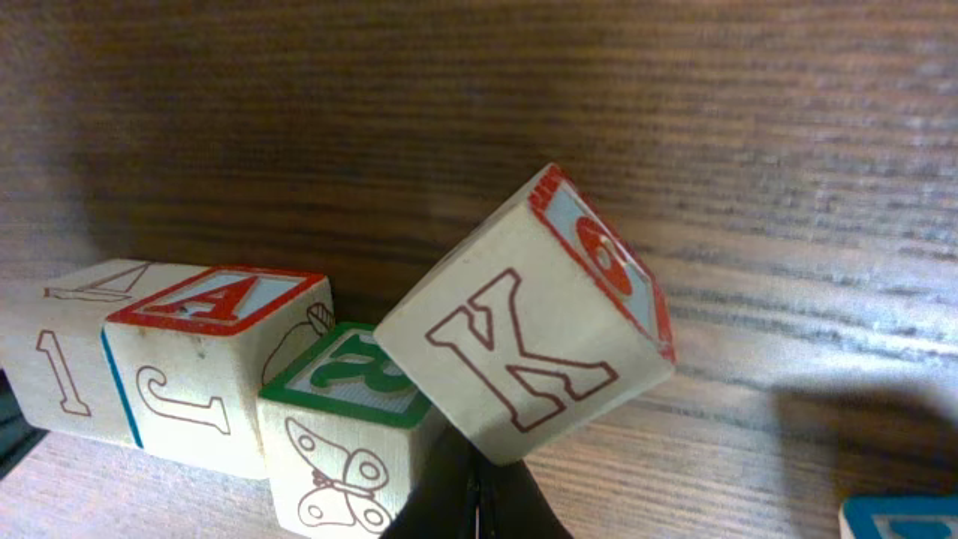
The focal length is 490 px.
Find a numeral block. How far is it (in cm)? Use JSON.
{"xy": [57, 367], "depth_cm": 9.2}
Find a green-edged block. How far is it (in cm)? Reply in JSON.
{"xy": [345, 381], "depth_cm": 8.5}
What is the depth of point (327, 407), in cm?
7.9
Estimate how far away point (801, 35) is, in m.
0.068
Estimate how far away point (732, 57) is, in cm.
7.1
